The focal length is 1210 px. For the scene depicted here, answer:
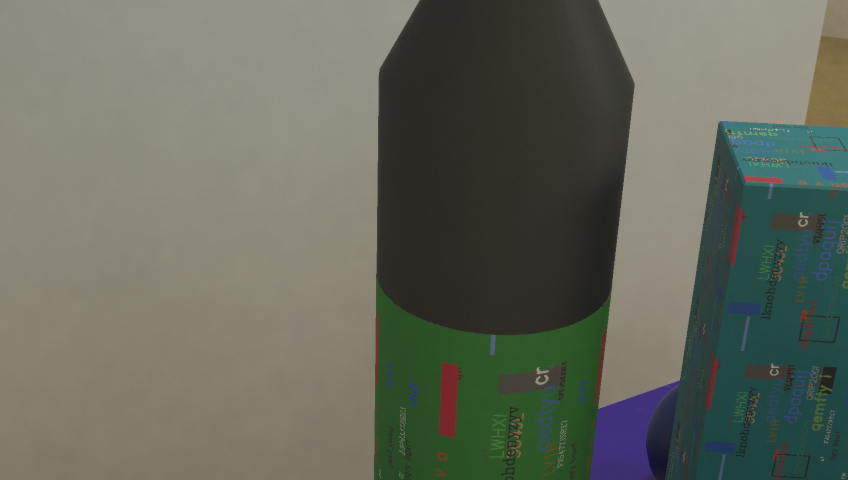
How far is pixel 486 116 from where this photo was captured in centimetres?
37.8

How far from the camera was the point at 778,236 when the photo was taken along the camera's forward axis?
1.288 ft

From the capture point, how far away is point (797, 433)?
0.427m

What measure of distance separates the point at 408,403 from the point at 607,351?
1.920 feet

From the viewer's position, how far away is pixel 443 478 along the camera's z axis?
17.51 inches

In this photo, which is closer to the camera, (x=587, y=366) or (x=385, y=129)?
(x=385, y=129)

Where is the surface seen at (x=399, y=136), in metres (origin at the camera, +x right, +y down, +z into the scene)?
(-0.008, -0.034, 0.399)

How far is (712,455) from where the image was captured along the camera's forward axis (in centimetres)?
43.4

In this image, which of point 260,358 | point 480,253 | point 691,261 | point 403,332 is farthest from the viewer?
point 691,261

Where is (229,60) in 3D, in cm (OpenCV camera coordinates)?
(-11.5, -10.7, 71.5)

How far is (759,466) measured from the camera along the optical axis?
0.435 meters

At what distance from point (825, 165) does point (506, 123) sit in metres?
0.110

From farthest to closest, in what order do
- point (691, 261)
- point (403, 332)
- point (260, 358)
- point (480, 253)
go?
point (691, 261), point (260, 358), point (403, 332), point (480, 253)

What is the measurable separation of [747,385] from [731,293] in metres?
0.038

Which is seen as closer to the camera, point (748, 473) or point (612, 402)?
point (748, 473)

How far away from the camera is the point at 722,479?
1.438 ft

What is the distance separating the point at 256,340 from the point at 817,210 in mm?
492

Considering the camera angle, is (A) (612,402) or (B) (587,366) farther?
(A) (612,402)

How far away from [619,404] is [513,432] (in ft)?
0.749

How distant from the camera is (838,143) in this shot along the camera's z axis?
0.417m

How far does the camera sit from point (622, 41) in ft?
2.853

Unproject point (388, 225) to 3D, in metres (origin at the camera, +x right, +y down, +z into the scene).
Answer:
(-0.012, -0.005, 0.421)
